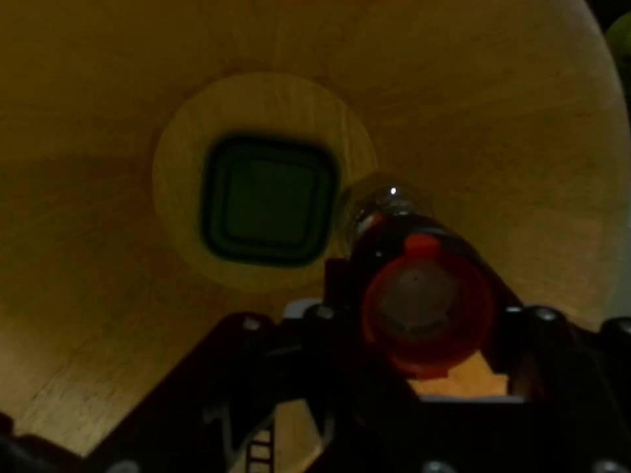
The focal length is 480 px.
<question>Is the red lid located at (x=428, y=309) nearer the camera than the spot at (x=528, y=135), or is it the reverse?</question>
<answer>The red lid located at (x=428, y=309)</answer>
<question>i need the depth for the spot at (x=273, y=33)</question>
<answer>Approximately 26.5 cm</answer>
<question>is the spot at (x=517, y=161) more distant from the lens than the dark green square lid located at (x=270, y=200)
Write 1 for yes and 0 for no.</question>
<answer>0</answer>
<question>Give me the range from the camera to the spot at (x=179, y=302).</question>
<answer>Approximately 31.8 cm</answer>
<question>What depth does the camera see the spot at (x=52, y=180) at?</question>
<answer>Approximately 24.0 cm</answer>
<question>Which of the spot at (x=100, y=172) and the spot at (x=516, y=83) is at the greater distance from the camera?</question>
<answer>The spot at (x=100, y=172)</answer>
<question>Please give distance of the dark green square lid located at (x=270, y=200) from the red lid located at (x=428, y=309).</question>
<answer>Approximately 19.9 cm</answer>
